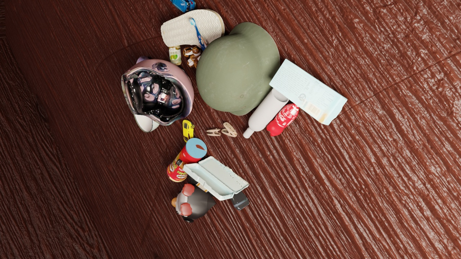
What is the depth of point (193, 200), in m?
1.245
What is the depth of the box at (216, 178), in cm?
110.5
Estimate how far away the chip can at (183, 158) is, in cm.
126.1
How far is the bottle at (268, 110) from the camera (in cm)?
92.2
